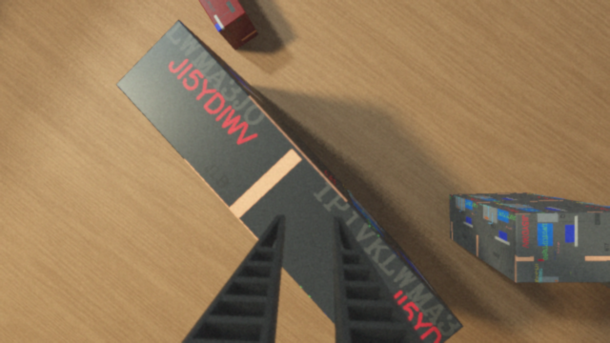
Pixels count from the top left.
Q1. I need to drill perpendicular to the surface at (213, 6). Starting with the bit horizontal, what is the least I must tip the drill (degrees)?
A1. 90°

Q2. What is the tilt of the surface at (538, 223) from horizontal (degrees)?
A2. 0°

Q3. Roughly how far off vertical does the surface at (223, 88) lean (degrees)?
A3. 90°

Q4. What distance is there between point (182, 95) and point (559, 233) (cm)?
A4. 25.0 centimeters

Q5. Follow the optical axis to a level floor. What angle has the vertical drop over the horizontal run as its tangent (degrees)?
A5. 85°

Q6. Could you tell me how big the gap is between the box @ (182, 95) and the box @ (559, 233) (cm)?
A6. 5.0 centimeters

